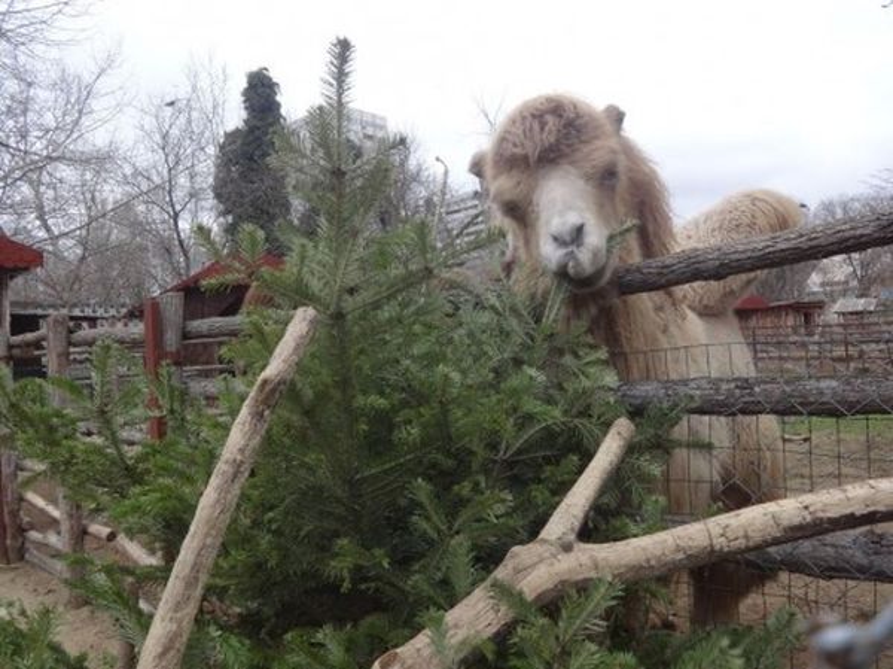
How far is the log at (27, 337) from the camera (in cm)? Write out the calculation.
Edge pixels: (8, 344), (46, 335)
Physical span ≈ 40.7 cm
Apparent span = sqrt((46 - 8)^2 + (344 - 335)^2) = 39 px
Focal length ≈ 700 px
Distance from the camera = focal length * physical span / apparent span = 700 * 40.7 / 39 = 730.5 cm
